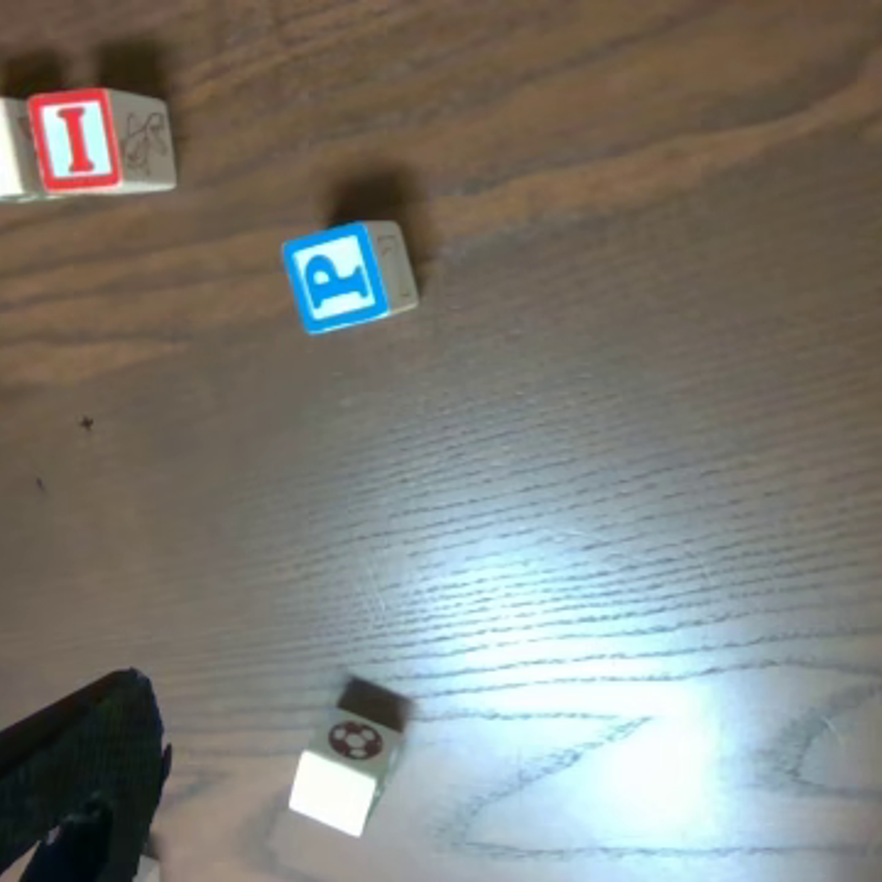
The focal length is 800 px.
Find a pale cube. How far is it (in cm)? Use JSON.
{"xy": [99, 126], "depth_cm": 24.9}
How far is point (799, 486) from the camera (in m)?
0.268
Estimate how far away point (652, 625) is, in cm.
29.2
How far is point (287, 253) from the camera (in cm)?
24.8
